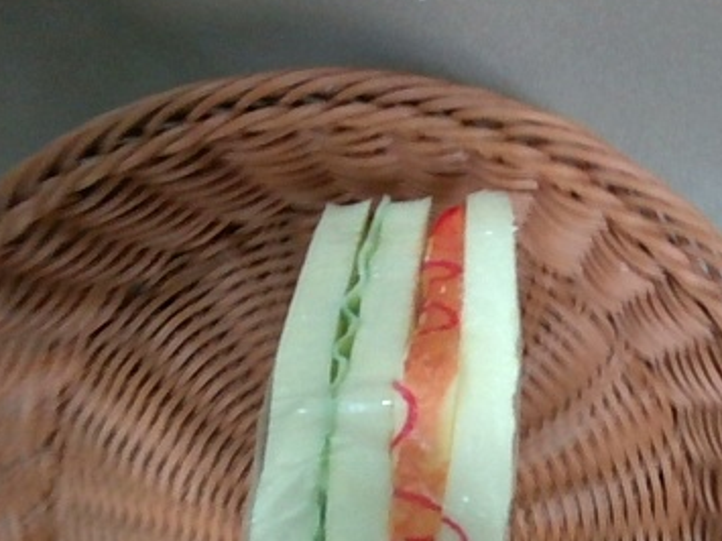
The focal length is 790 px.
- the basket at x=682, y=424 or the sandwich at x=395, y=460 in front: sandwich
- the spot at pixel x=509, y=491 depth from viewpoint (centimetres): 13.3
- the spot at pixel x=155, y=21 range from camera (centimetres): 26.5
